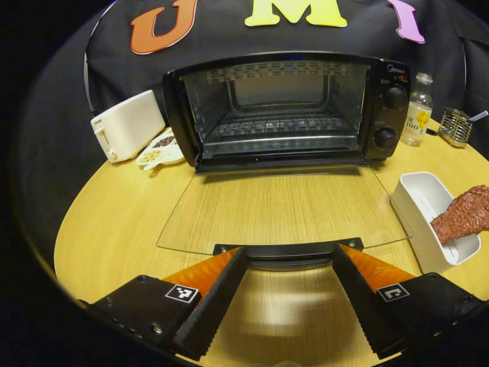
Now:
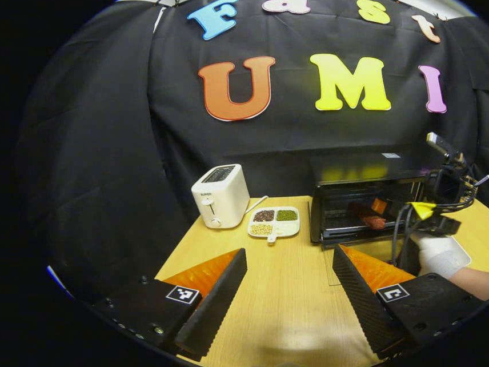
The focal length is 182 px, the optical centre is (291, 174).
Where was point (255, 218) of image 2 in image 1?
[155, 146]
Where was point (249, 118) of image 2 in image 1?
[169, 46]
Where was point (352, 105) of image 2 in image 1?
[293, 20]
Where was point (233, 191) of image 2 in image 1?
[125, 116]
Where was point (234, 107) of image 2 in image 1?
[156, 40]
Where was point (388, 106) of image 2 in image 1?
[342, 23]
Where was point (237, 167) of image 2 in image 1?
[145, 93]
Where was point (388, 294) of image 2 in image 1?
on the gripper
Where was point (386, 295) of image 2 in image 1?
on the gripper
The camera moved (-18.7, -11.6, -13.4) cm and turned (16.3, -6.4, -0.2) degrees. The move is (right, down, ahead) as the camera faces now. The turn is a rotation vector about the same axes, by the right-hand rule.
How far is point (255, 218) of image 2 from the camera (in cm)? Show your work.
In image 1: (155, 146)
Lens distortion: too large to triangulate
Estimated depth ≈ 52.0 cm
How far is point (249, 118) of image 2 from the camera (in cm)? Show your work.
In image 1: (169, 46)
Lens distortion: too large to triangulate
Estimated depth ≈ 62.9 cm
